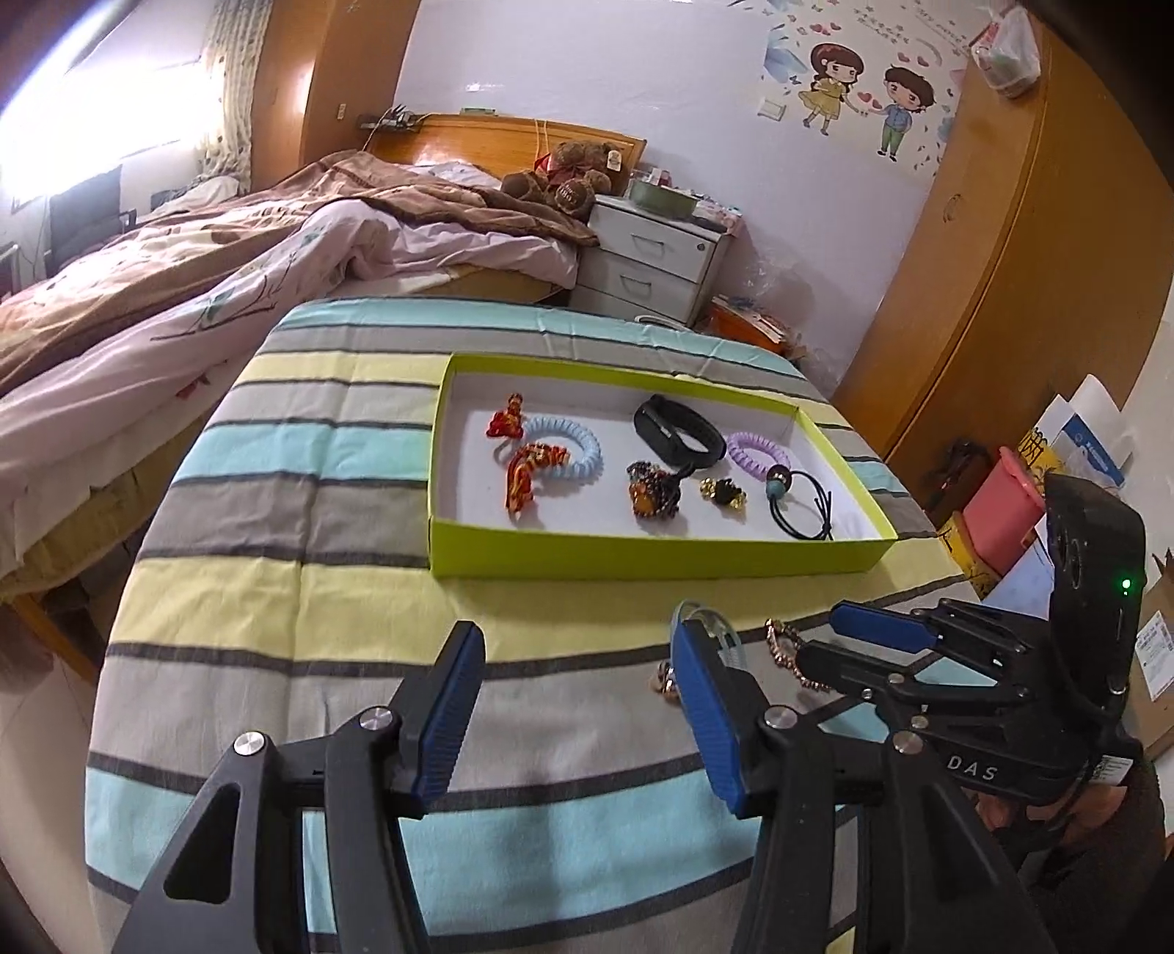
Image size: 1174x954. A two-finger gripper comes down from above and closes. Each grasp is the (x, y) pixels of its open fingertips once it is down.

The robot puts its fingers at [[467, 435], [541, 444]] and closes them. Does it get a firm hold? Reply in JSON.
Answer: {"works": true}

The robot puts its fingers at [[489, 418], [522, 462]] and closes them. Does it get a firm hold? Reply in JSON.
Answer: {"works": false, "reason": "blocked"}

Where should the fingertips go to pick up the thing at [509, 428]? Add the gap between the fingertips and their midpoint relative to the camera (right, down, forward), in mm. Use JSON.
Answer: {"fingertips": [[461, 434], [546, 443]], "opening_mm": 50, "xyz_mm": [-45, -43, 255]}

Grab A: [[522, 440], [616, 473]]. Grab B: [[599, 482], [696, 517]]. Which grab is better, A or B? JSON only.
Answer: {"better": "B", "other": "misses"}

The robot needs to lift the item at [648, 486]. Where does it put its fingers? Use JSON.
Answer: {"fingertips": [[608, 490], [690, 506]]}

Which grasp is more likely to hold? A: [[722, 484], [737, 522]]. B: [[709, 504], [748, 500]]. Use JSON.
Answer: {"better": "A", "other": "slips"}

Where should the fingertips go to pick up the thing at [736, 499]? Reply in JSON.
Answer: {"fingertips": [[718, 525], [721, 476]]}

